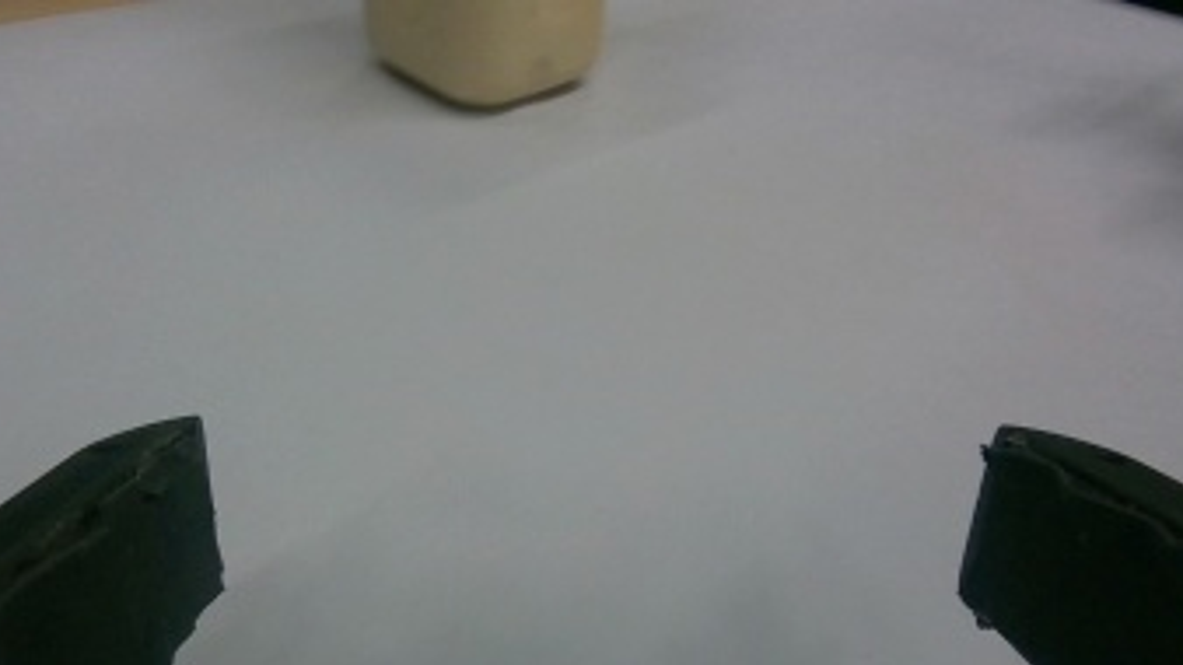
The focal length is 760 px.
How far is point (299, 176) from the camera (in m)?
0.27
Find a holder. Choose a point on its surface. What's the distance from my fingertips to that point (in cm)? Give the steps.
Where the fingertips would meet: pixel (582, 471), depth ≈ 11.4 cm
Holder: pixel (488, 54), depth ≈ 28.8 cm
Forward = object depth - fingertip depth = 28.8 - 11.4 = 17.4 cm
Right of the fingertips ≈ -2.1 cm
Down from the fingertips ≈ -14.7 cm
Total distance = √(forward² + right² + down²) = √(17.4² + (-2.1)² + (-14.7)²) = 22.9 cm
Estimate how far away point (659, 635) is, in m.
0.16
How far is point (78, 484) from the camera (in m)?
0.07
